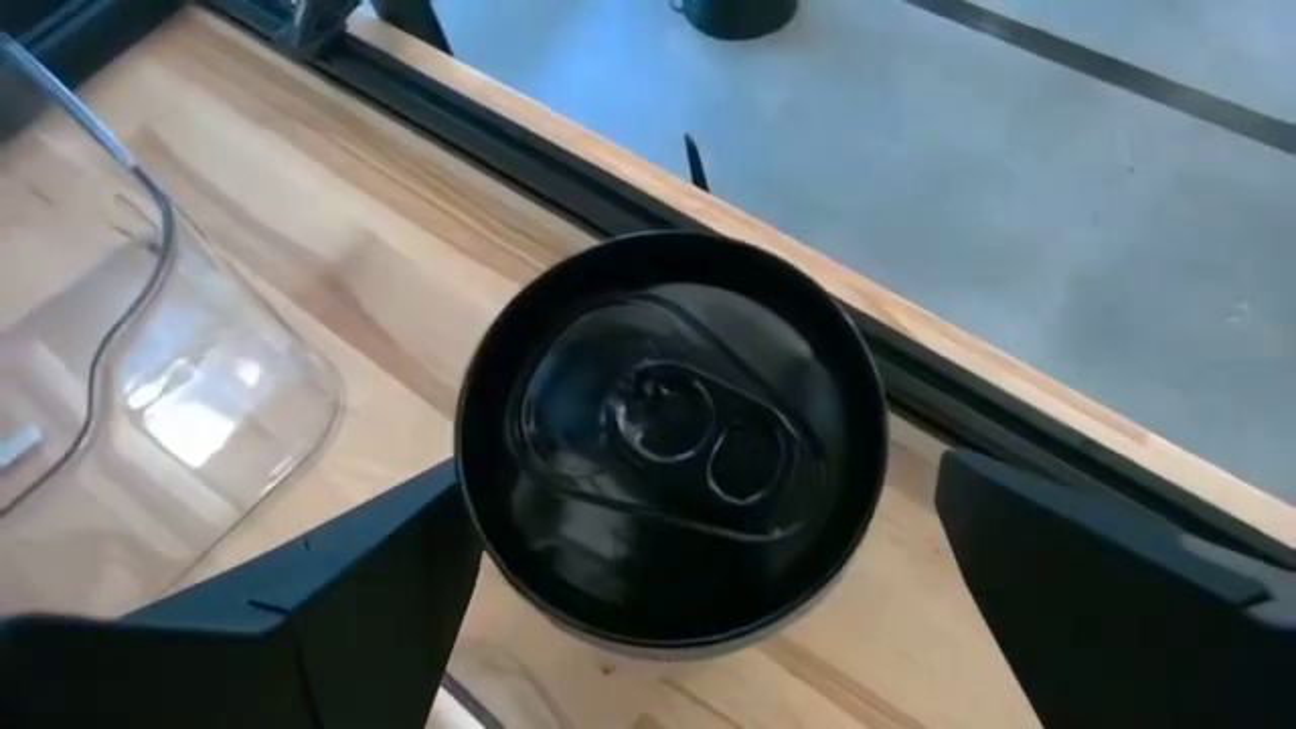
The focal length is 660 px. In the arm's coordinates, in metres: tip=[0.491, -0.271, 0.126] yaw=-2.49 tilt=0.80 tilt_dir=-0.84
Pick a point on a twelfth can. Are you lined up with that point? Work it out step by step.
Twelfth can: at (673, 434)
Going straight down, the gripper lands at: (722, 475)
Error right in the image ≈ -0.007 m
Error up in the image ≈ -0.002 m
Image right, in the arm's axes = (cos(yaw), sin(yaw)) = (cos(-2.49), sin(-2.49)) = (-0.795, -0.606)
Image up, in the arm's axes = (-sin(yaw), cos(yaw)) = (0.606, -0.795)
Move = error right × image right + error up × image up = -0.007 × (-0.795, -0.606) + (-0.002) × (0.606, -0.795) = (0.004, 0.006) m
New position = tip + move = (0.491, -0.271) + (0.004, 0.006) = (0.495, -0.265) m
Length of the move = √(0.004² + 0.006²) = 0.007 m
Lined up (within 0.02 m)? 0.007 < 0.02, so yes
